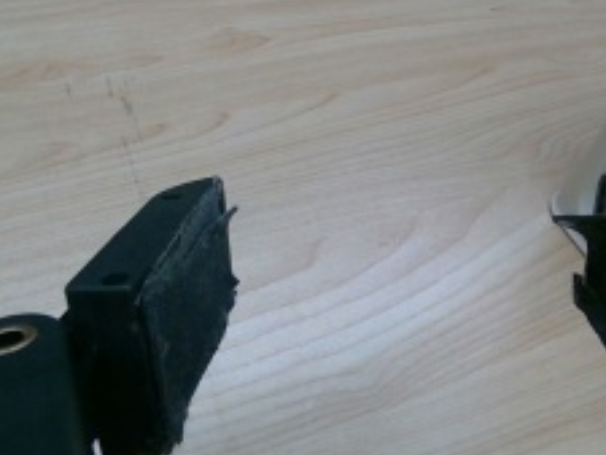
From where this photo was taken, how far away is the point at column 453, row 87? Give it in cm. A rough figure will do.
36

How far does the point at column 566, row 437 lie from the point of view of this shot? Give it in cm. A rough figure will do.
22

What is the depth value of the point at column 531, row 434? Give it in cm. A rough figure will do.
22

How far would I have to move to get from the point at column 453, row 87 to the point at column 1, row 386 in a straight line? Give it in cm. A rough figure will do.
34

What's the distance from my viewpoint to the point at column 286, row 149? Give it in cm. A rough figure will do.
31

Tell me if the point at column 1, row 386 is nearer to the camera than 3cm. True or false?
false

